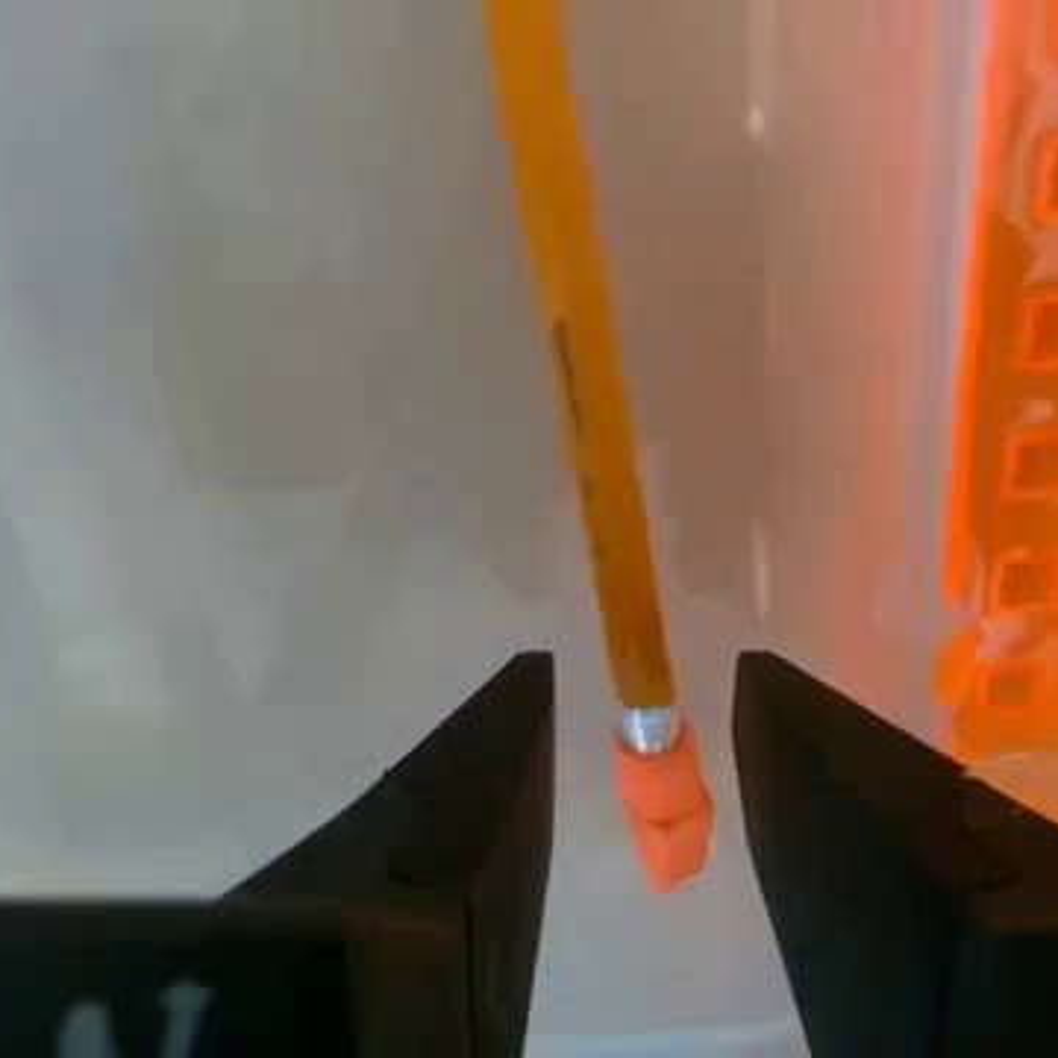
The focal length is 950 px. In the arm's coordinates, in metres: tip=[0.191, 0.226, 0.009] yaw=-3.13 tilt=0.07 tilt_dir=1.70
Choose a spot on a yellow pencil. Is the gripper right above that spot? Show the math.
Yellow pencil: at (592, 442)
Where the gripper would land: (663, 667)
Gap right in the picture ≈ -0.009 m
Gap up in the picture ≈ 0.026 m
Picture right, in the arm's axes = (cos(yaw), sin(yaw)) = (cos(-3.13), sin(-3.13)) = (-1.000, -0.012)
Picture up, in the arm's axes = (-sin(yaw), cos(yaw)) = (0.012, -1.000)
Move = gap right * picture right + gap up * picture up = -0.009 * (-1.000, -0.012) + 0.026 * (0.012, -1.000) = (0.009, -0.026) m
New position = tip + move = (0.191, 0.226) + (0.009, -0.026) = (0.200, 0.200) m
Distance to move = sqrt(0.009^2 + (-0.026)^2) = 0.028 m
Lined up (within 0.02 m)? 0.028 >= 0.02, so no
